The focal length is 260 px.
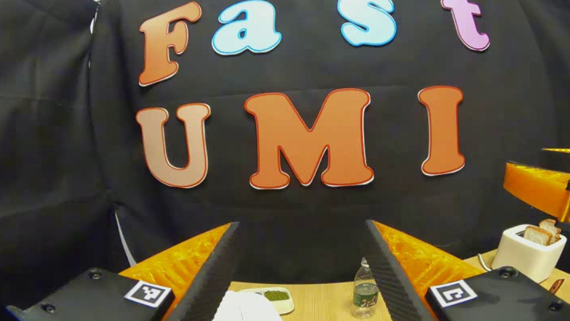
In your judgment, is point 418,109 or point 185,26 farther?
point 185,26

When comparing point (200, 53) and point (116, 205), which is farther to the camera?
point (116, 205)

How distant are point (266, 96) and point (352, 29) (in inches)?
13.55

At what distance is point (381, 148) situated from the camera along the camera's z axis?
67.1cm

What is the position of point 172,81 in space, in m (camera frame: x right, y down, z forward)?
(-0.391, -0.292, 0.781)

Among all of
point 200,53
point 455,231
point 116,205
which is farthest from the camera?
point 116,205

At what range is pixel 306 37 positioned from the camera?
0.67 metres

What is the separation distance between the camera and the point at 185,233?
87.4 centimetres

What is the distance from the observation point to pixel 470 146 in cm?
59.4

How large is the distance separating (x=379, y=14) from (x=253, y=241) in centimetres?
90.4

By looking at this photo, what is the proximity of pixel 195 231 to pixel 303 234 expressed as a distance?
1.263ft

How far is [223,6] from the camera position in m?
0.72

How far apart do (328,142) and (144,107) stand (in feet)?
2.18

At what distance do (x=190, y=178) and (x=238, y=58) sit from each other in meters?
0.47

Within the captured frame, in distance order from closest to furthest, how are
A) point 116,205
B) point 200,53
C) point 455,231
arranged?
point 455,231
point 200,53
point 116,205

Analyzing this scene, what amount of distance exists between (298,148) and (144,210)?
2.336ft

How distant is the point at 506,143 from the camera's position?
55.7 centimetres

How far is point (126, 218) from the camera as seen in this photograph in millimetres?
929

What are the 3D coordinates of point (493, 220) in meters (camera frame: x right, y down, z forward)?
(0.637, 0.248, 0.591)

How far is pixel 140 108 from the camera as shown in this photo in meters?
0.83

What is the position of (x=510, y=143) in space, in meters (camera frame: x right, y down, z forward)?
(0.674, -0.023, 0.554)

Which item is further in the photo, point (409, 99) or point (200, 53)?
point (200, 53)

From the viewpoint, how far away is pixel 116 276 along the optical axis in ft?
0.25
